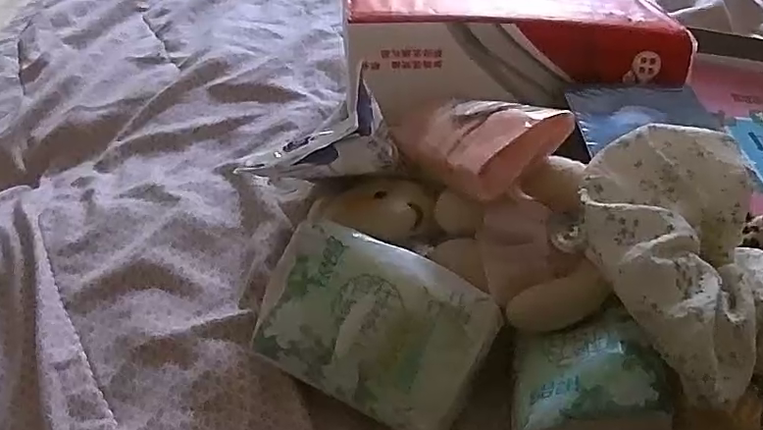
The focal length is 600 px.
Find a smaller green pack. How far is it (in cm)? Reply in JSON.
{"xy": [590, 401], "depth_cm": 17.9}
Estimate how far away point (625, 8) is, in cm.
27.6
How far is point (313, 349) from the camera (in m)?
0.206
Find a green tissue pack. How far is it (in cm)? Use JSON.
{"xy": [375, 332], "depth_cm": 20.3}
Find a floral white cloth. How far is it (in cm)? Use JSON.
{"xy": [688, 239], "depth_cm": 16.5}
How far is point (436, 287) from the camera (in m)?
0.204
